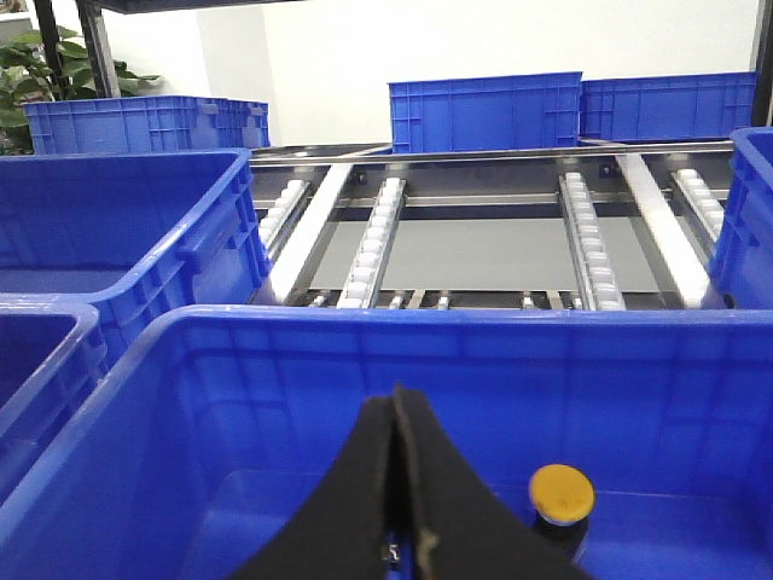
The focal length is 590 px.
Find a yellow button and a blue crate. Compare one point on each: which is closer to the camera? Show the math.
Yellow button: pixel (562, 492), depth ≈ 36.8 cm
Blue crate: pixel (529, 111), depth ≈ 137.7 cm
Compare the depths: 36.8 < 137.7
Answer: yellow button
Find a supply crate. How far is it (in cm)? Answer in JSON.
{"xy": [138, 236], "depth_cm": 79.6}
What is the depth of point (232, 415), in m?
0.467
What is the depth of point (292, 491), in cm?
48.0
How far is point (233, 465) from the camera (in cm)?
49.5
